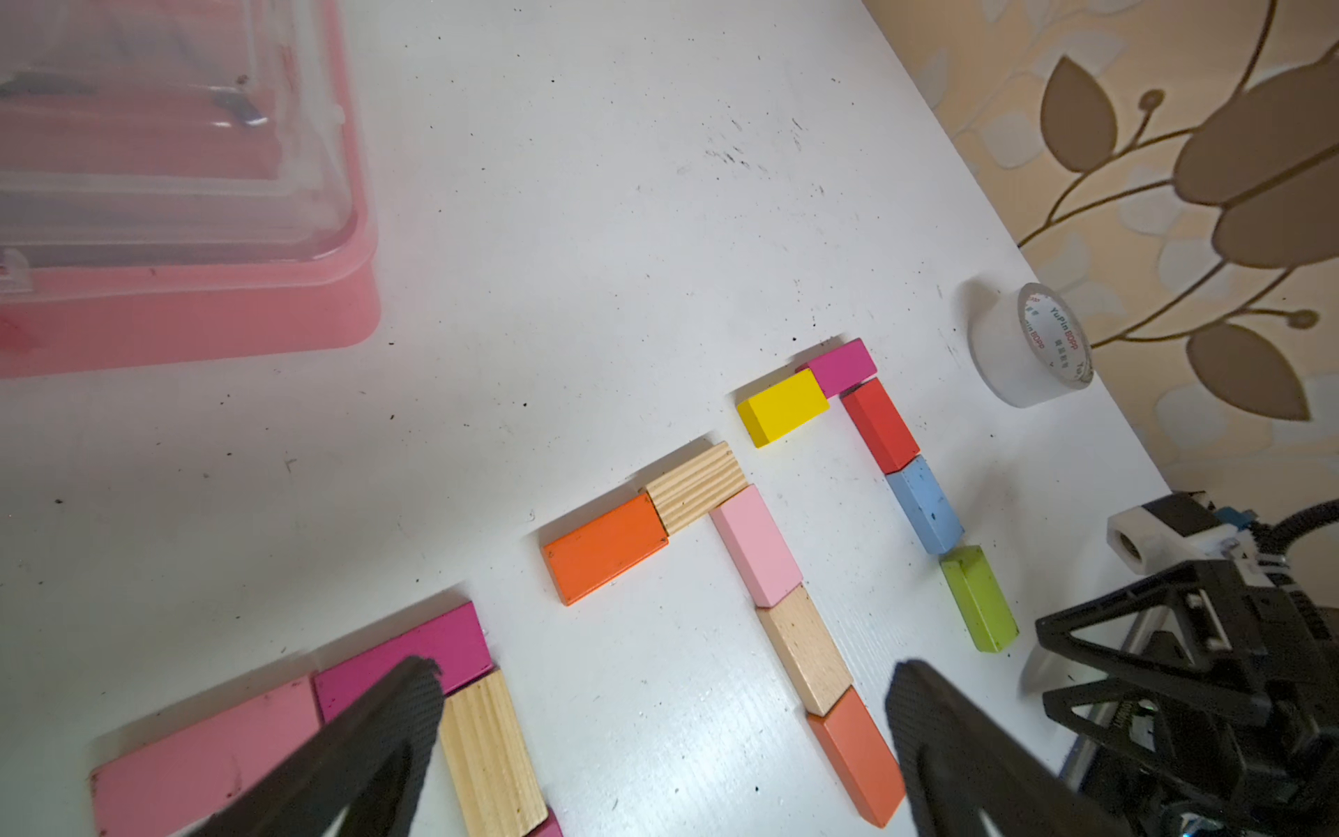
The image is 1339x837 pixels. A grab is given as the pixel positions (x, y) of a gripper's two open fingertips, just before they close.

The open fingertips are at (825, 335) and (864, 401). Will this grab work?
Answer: No

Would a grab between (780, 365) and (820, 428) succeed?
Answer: Yes

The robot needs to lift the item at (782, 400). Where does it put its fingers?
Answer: [[787, 356], [829, 426]]

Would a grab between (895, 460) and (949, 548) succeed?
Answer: No

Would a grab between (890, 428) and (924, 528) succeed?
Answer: No

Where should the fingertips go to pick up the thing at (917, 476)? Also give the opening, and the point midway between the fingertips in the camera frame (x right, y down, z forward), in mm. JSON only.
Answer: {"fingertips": [[872, 491], [925, 442]], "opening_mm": 72, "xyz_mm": [171, 32, 343]}

